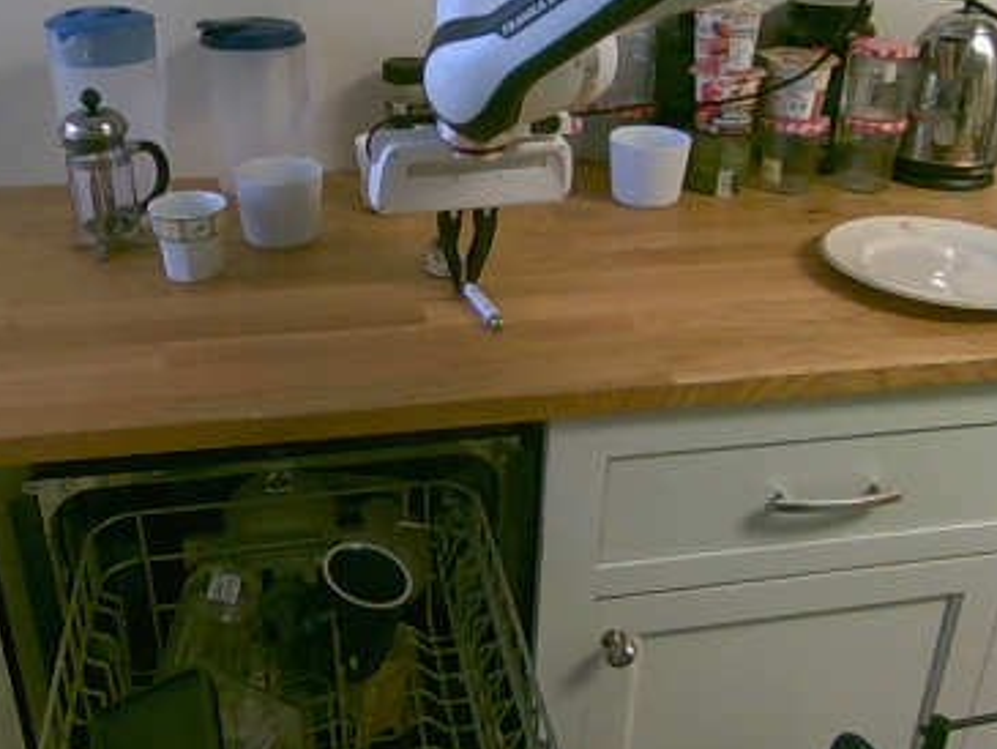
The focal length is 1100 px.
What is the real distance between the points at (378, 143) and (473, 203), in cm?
11.4
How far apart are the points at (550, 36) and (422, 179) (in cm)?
27.3
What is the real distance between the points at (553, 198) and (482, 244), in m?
0.09
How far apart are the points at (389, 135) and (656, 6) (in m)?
0.34
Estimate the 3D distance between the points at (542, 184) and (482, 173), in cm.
6.4
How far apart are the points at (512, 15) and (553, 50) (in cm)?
4.3
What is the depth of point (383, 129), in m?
1.03
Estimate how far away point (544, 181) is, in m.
1.08
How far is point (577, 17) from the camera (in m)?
0.78
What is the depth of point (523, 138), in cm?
102.6
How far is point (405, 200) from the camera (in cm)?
105.2
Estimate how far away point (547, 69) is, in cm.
81.4
